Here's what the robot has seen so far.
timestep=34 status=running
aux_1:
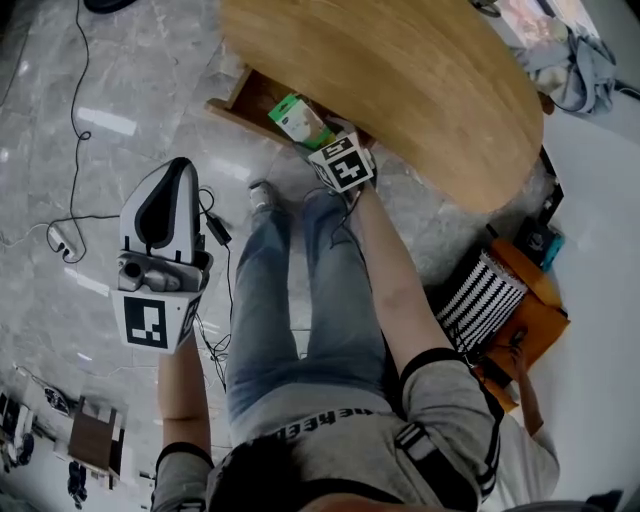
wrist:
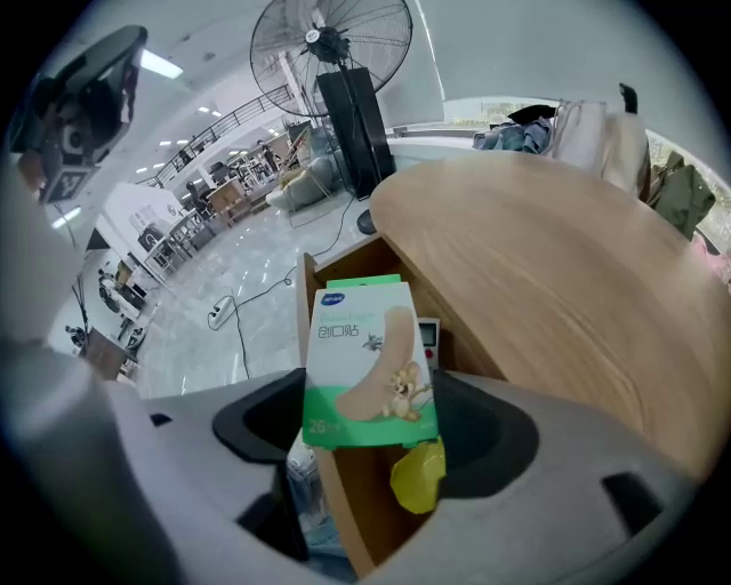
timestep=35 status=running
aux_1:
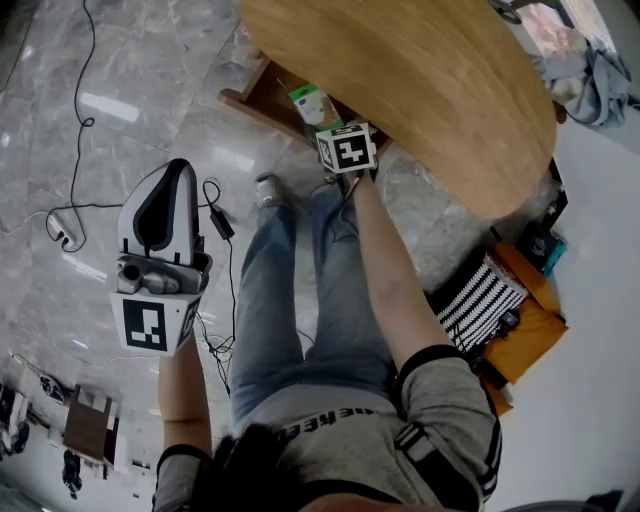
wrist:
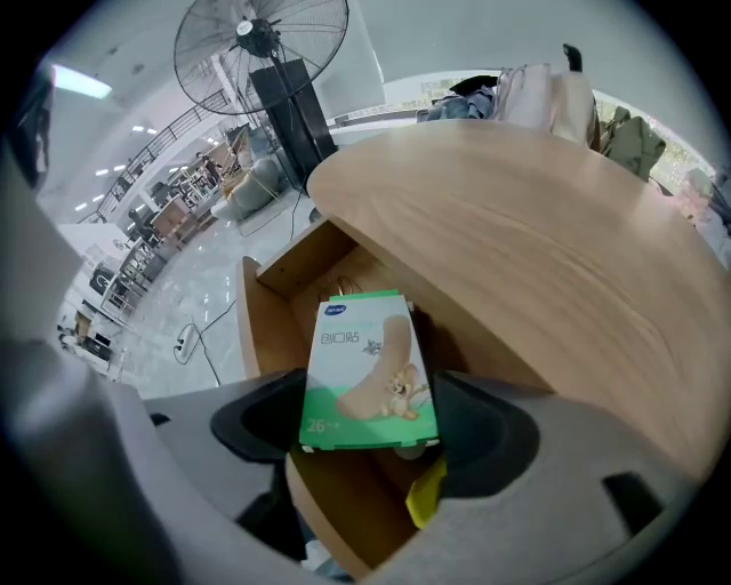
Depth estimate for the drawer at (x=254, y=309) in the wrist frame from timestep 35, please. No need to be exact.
approx. 144 millimeters
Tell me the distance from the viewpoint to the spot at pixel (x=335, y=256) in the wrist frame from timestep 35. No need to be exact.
approx. 236 millimeters
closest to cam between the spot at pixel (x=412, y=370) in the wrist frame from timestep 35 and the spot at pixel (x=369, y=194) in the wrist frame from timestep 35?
the spot at pixel (x=412, y=370) in the wrist frame from timestep 35
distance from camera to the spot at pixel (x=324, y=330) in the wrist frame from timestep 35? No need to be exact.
approx. 102 millimeters
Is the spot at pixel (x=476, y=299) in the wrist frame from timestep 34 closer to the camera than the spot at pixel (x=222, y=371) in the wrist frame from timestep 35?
yep
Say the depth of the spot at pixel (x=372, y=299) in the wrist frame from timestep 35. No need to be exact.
approx. 112 millimeters
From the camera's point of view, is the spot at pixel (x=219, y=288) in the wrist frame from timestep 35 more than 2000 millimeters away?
nope
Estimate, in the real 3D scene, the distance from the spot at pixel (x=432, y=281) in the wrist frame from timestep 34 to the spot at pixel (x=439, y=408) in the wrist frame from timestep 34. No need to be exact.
approx. 77 millimeters
